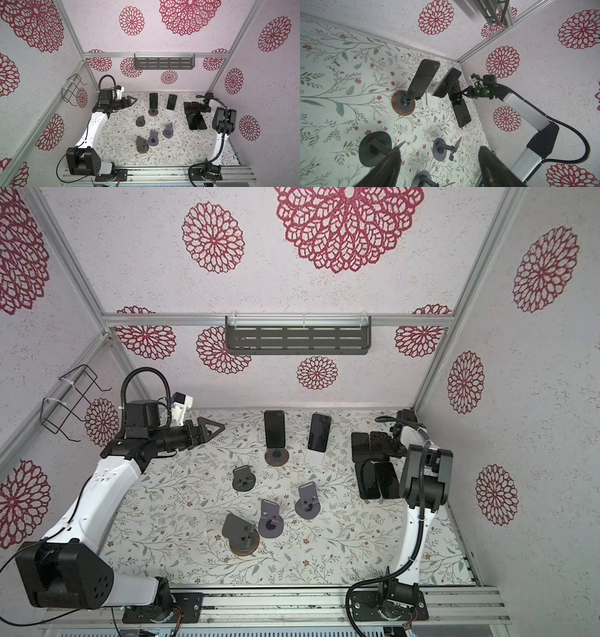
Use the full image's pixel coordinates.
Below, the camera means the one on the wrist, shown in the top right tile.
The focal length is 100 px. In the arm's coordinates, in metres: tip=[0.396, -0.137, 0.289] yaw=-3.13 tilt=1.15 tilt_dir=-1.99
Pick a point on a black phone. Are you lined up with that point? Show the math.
Black phone: at (421, 79)
Where the gripper would land, going straight down: (365, 156)
Offset right in the image ≈ 0.059 m
Offset up in the image ≈ 0.185 m
Image right, in the arm's axes = (cos(yaw), sin(yaw)) = (cos(-3.13), sin(-3.13)) = (-1.000, -0.012)
Image up, in the arm's axes = (-sin(yaw), cos(yaw)) = (0.012, -1.000)
Move = offset right × image right + offset up × image up = 0.059 × (-1.000, -0.012) + 0.185 × (0.012, -1.000) = (-0.057, -0.186) m
New position = tip + move = (0.396, -0.137) + (-0.057, -0.186) = (0.339, -0.323) m
Distance to move = √((-0.057)² + (-0.186)²) = 0.195 m
Lined up (within 0.02 m)? 0.195 ≥ 0.02, so no
